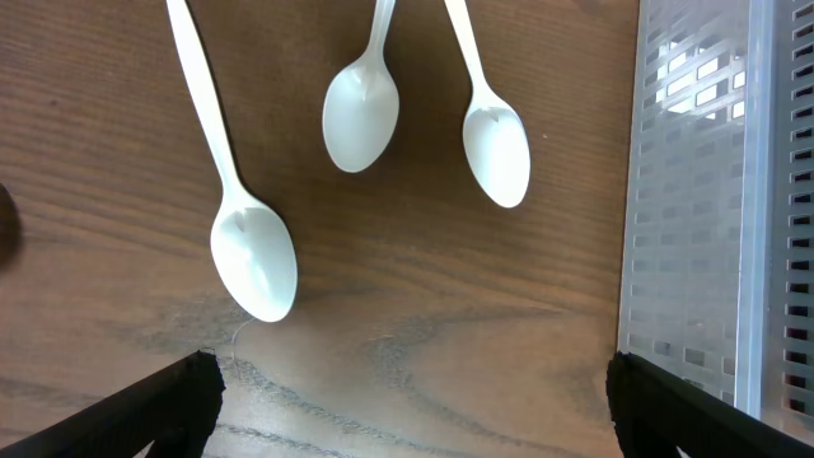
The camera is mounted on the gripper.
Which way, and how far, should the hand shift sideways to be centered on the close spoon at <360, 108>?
2.5cm to the left
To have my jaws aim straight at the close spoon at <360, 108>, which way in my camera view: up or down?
up
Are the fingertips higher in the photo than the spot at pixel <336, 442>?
yes
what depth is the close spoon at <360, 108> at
about 20.7cm
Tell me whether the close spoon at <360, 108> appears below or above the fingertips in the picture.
above
